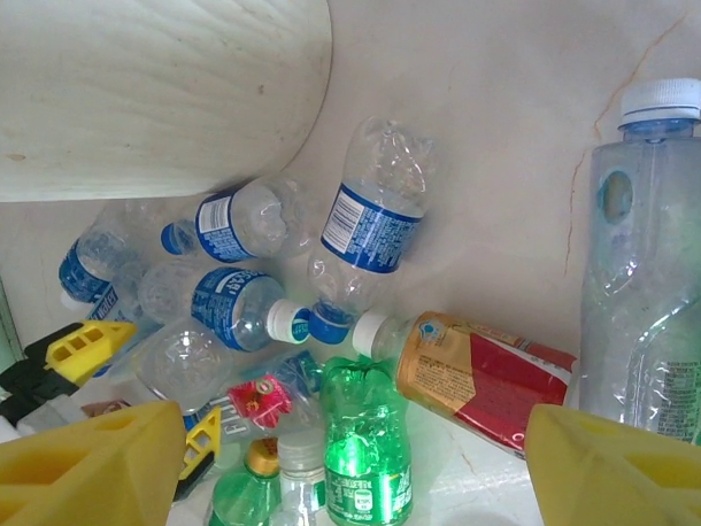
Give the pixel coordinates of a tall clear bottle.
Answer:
(651, 275)

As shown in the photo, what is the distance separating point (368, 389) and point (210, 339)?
130 millimetres

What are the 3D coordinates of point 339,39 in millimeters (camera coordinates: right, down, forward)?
(-8, -166, 334)

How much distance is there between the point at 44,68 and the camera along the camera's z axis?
0.177 meters

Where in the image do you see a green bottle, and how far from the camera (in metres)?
(363,470), 0.292 metres

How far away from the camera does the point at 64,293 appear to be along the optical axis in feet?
1.567

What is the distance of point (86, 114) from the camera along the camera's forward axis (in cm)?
20.4

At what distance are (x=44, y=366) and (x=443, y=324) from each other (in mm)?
258

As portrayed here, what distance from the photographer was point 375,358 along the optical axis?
29.9cm

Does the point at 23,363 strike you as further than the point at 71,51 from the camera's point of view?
Yes

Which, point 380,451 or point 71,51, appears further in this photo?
point 380,451

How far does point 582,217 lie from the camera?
0.261m

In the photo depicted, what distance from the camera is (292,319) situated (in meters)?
0.329

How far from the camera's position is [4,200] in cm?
23.3

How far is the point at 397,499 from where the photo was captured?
0.296 meters

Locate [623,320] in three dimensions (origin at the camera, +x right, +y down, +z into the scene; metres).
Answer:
(0.129, 0.027, 0.212)

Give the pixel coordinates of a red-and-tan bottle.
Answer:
[478,372]

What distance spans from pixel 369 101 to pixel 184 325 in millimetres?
220

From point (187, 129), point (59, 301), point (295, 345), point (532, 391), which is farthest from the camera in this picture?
point (59, 301)

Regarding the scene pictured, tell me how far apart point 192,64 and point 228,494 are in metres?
0.321
